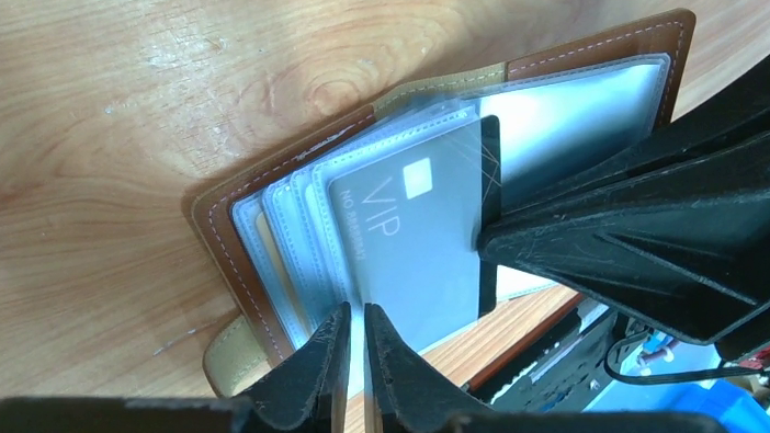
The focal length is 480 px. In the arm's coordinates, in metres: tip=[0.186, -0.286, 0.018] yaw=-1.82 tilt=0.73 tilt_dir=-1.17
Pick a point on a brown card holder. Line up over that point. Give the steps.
Brown card holder: at (658, 34)
Going straight down, the gripper lands at: (329, 293)
Error right in the image: about 0.091 m
Error up in the image: about 0.081 m
Image right, in the arm's axes = (cos(yaw), sin(yaw)) = (cos(-1.82), sin(-1.82)) = (-0.247, -0.969)
Image up, in the arm's axes = (-sin(yaw), cos(yaw)) = (0.969, -0.247)
Move = error right * image right + error up * image up = 0.091 * (-0.247, -0.969) + 0.081 * (0.969, -0.247) = (0.056, -0.108) m
Goal = tip + move = (0.186, -0.286) + (0.056, -0.108) = (0.242, -0.394) m
Distance to move = sqrt(0.056^2 + (-0.108)^2) = 0.122 m
Lined up already (within 0.02 m)? 0.122 >= 0.02, so no
